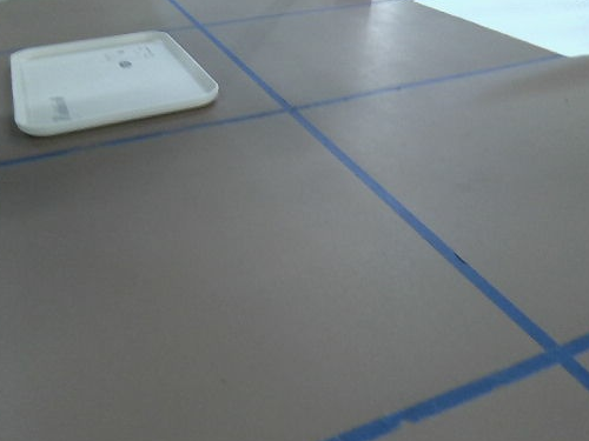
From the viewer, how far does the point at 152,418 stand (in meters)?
0.28

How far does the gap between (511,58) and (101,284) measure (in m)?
0.62

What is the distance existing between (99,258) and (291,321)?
0.513 ft

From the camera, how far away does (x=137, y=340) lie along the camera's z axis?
32.4 cm

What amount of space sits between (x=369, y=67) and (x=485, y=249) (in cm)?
40.7

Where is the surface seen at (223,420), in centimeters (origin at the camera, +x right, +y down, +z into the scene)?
(-3.6, 10.2, 27.5)

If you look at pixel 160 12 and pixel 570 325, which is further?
pixel 160 12

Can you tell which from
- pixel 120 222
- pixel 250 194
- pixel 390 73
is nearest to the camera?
pixel 120 222

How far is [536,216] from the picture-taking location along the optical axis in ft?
1.37

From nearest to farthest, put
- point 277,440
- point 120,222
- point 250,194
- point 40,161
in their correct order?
point 277,440, point 120,222, point 250,194, point 40,161

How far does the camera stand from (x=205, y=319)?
0.34 meters

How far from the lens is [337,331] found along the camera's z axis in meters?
0.32

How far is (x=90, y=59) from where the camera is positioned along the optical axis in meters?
0.79

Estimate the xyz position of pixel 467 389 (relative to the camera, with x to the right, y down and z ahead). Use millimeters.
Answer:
(91, 90, 284)

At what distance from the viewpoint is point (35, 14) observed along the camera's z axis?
1.03 meters

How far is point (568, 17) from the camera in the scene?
1290 mm

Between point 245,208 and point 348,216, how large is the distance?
8.3 centimetres

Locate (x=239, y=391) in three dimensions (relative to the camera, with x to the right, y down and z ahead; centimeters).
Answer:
(-2.9, 9.1, 28.9)

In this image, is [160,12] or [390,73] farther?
[160,12]

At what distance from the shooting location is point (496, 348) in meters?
0.31

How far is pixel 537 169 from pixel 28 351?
420 mm

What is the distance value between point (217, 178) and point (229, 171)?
1.5 centimetres

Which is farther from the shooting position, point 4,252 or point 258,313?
point 4,252
